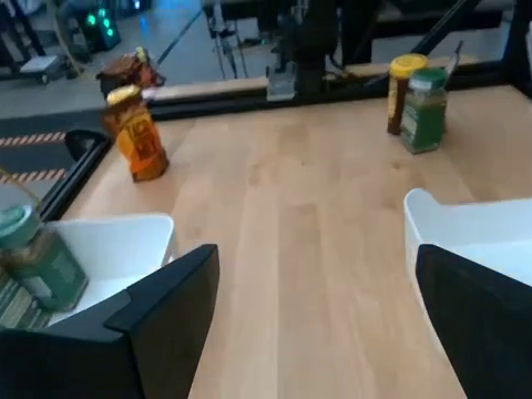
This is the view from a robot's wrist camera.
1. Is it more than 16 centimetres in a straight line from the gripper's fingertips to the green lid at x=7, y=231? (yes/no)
yes
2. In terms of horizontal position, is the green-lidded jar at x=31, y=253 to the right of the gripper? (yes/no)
no
